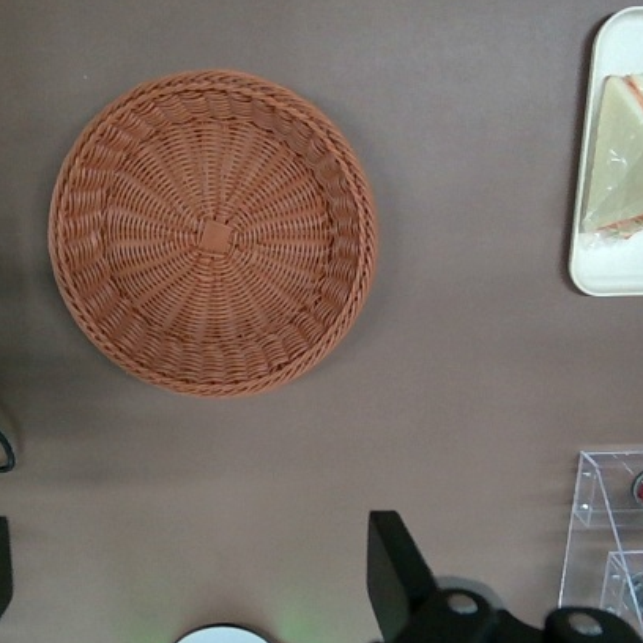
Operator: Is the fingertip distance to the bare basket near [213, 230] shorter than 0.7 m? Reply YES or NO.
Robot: YES
